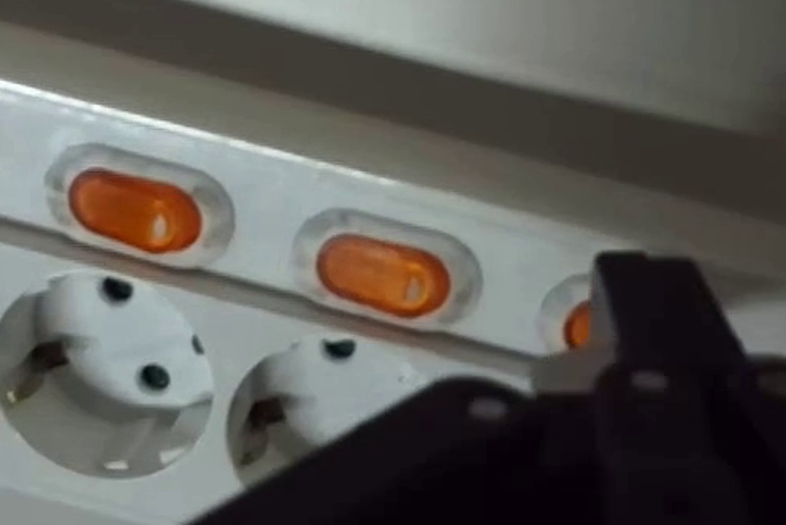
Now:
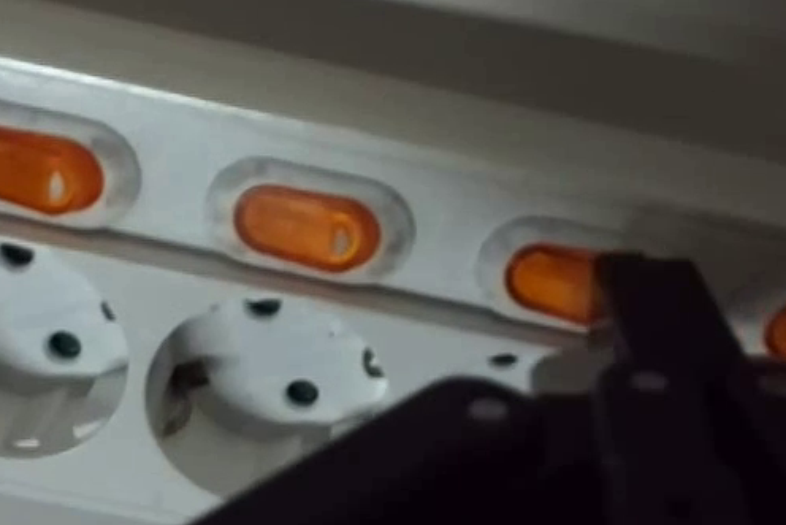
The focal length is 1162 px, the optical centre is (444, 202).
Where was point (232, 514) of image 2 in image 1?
on the gripper
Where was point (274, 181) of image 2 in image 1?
[355, 231]
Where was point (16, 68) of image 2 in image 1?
[131, 121]
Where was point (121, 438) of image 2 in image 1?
[202, 464]
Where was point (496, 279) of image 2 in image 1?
[556, 332]
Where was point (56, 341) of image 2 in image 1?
[147, 373]
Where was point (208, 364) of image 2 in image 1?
[285, 401]
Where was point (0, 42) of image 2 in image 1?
[118, 96]
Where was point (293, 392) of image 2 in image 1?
hidden
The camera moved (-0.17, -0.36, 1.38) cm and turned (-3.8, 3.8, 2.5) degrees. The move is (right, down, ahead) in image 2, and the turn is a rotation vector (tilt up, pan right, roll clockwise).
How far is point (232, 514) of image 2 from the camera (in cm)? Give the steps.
Same point in image 1: it moves with the camera, so can't triangulate
Estimated depth ≈ 10.3 cm
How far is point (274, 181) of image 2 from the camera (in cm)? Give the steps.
Same point in image 1: (355, 231)
Lens distortion: small
Without the rotation = (355, 231) rotated by (3.8, -3.8, -2.5) degrees = (277, 159)
Shift in y = 159 - 181 = -22 px
Pixels from centre = 159 - 202 = -43 px
Depth = (focal length * move down - pixels from centre * move ahead) / shift = (1162 * (-0.36) - (-43) * 1.38) / (-22) = (-418.32 - (-59.34)) / (-22) = -358.98 / (-22) = 16.3 cm
